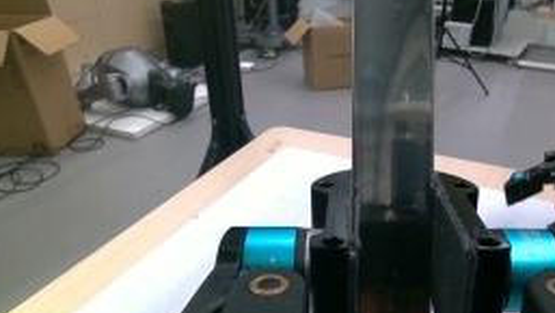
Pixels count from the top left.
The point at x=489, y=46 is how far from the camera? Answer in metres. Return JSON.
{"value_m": 3.614}

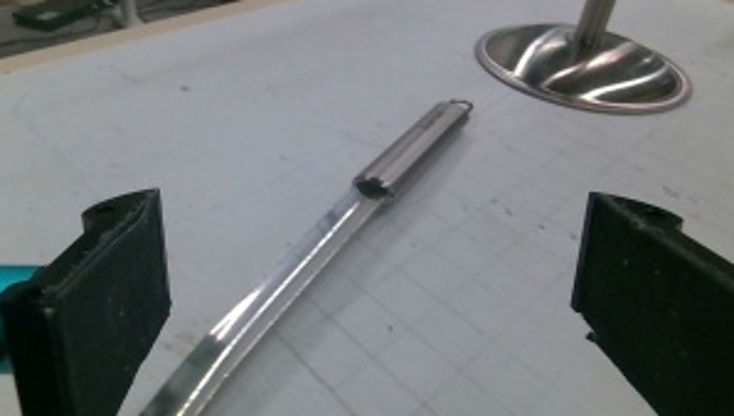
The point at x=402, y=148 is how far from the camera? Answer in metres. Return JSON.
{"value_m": 0.272}

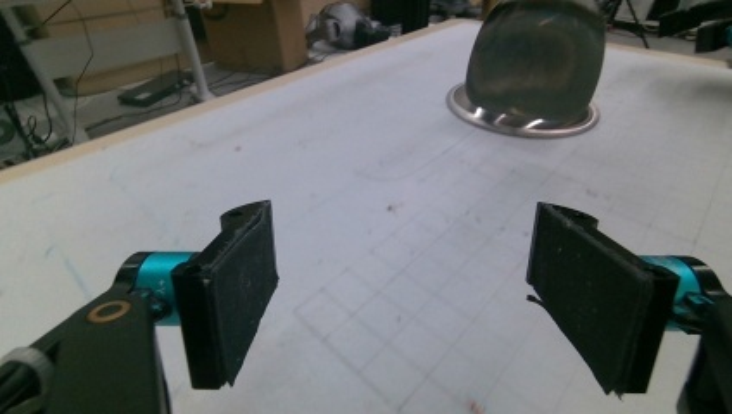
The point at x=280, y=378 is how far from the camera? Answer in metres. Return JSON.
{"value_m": 0.166}

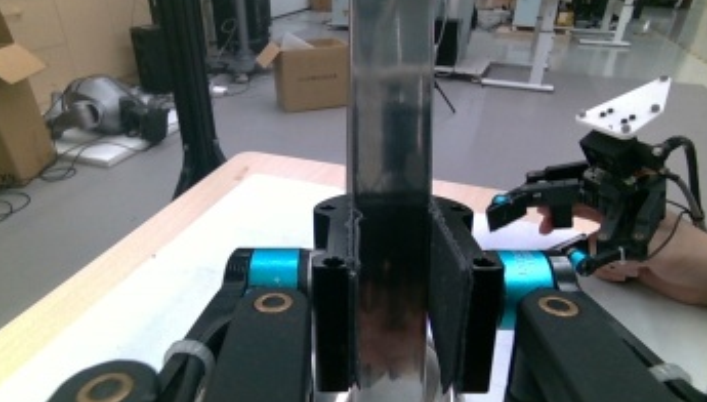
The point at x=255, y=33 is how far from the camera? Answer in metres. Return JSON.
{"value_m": 3.977}

